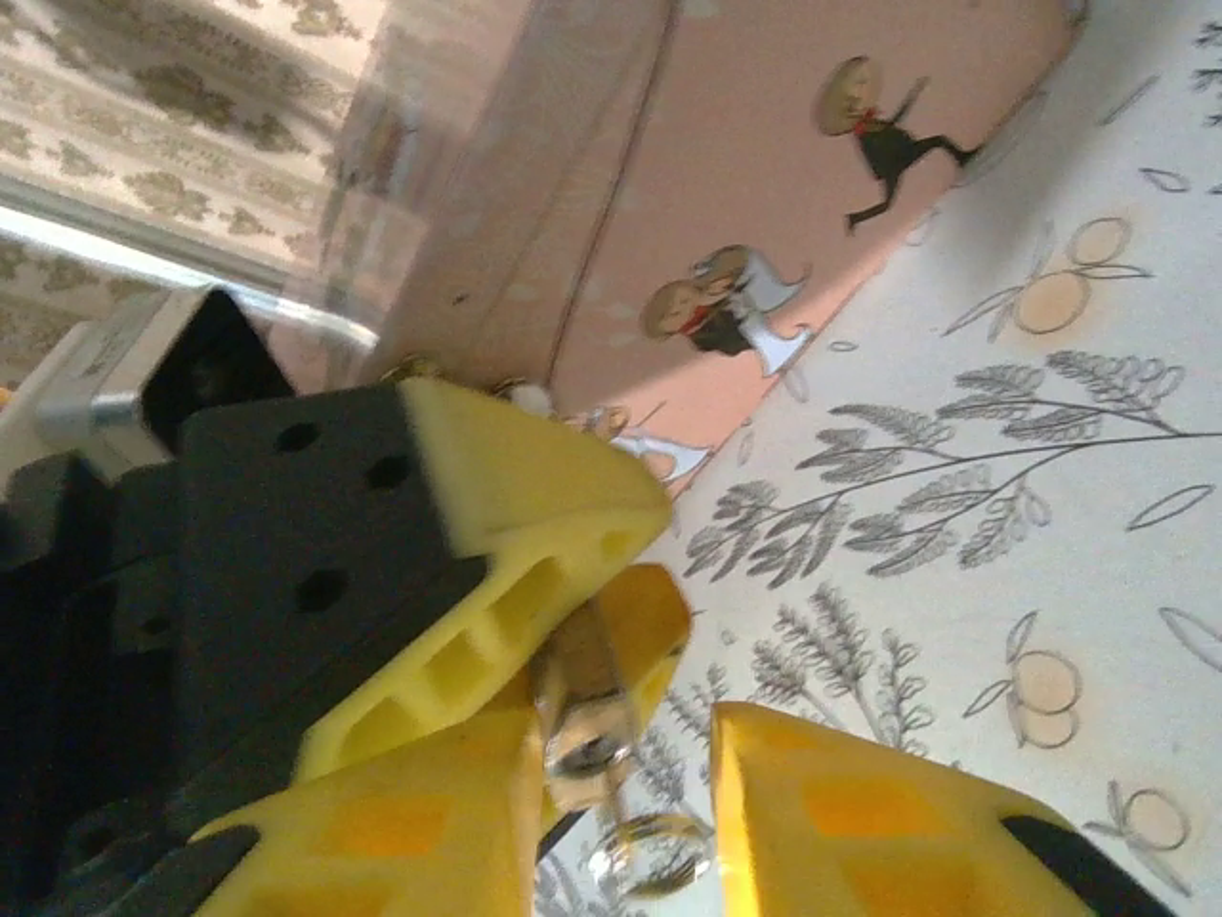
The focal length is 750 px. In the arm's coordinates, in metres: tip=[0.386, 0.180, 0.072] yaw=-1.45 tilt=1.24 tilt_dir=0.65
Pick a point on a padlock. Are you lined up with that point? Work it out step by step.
Padlock: at (583, 705)
Going straight down, the gripper lands at: (626, 742)
Gap right in the picture: about -0.002 m
Gap up in the picture: about 0.004 m
Picture right, in the arm's axes = (cos(yaw), sin(yaw)) = (cos(-1.45), sin(-1.45)) = (0.121, -0.993)
Picture up, in the arm's axes = (-sin(yaw), cos(yaw)) = (0.993, 0.121)
Move = gap right * picture right + gap up * picture up = -0.002 * (0.121, -0.993) + 0.004 * (0.993, 0.121) = (0.004, 0.002) m
Target = tip + move = (0.386, 0.180) + (0.004, 0.002) = (0.390, 0.182) m
Length of the move = sqrt(0.004^2 + 0.002^2) = 0.004 m
Lined up (within 0.02 m)? 0.004 < 0.02, so yes
